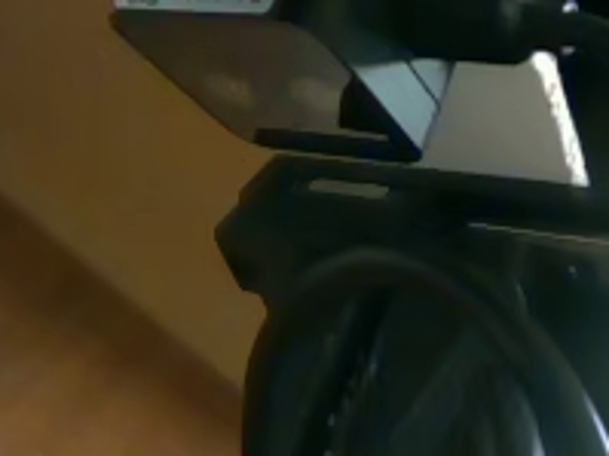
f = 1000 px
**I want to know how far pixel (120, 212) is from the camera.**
Approximately 926 millimeters.

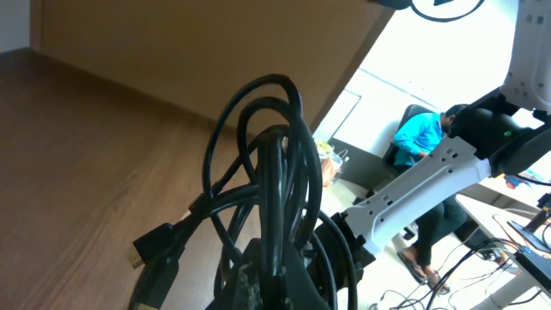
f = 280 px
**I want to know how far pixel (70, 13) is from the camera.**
Approximately 728 millimeters.

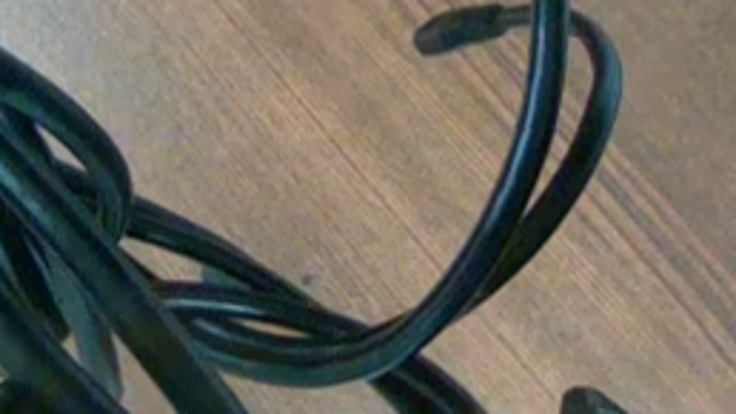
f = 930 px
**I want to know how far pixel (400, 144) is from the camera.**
Approximately 466 millimeters.

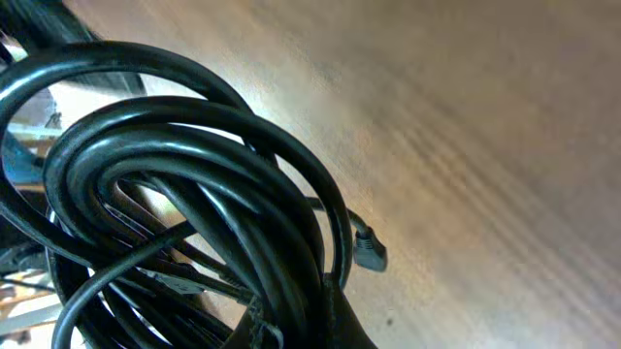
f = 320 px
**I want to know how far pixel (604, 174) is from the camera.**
Approximately 215 millimeters.

